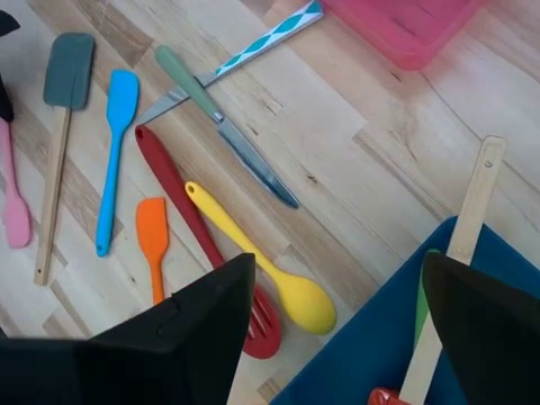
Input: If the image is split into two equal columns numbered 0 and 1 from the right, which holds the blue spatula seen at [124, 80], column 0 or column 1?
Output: Column 1
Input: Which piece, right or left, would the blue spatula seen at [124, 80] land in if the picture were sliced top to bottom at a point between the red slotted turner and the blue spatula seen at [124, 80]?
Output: Left
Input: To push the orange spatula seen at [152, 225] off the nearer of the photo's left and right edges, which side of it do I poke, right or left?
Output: Right
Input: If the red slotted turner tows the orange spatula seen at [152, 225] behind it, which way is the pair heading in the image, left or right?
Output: Right
